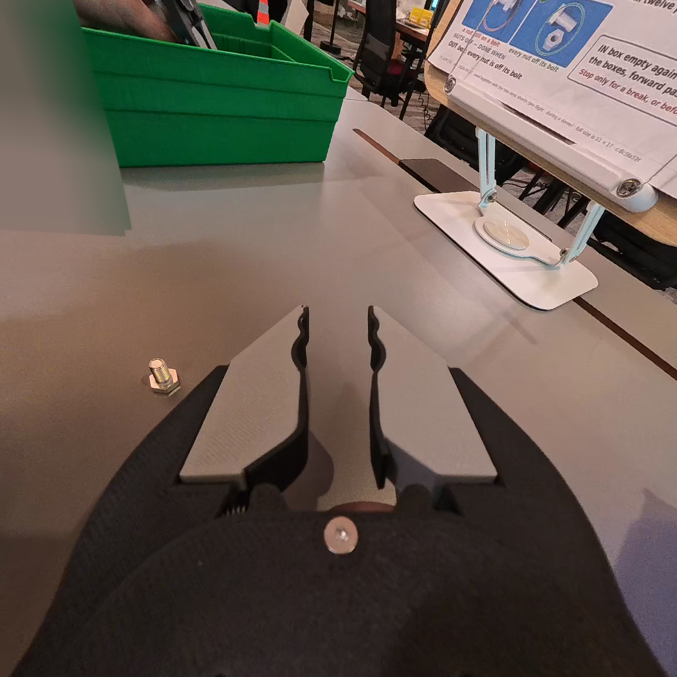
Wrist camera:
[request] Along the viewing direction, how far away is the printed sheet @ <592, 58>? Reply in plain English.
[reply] It's about 21.6 cm away.
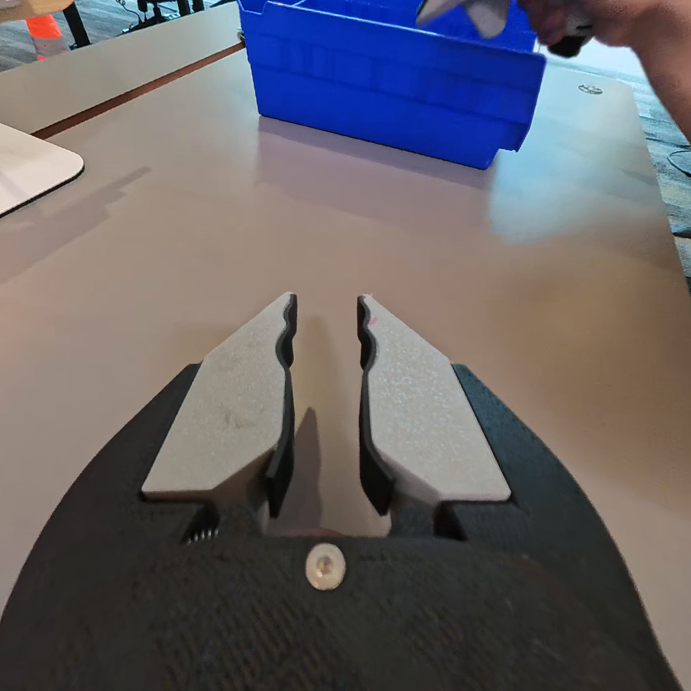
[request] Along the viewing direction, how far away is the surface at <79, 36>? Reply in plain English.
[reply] It's about 200.3 cm away.
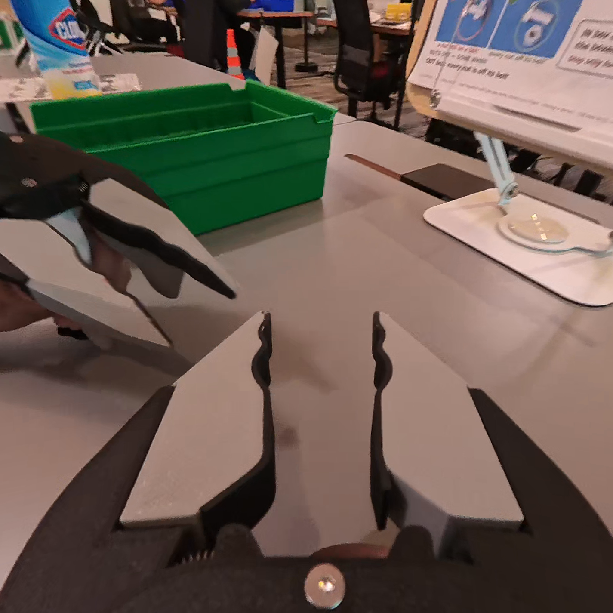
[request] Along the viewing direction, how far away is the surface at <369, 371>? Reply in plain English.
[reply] It's about 25.3 cm away.
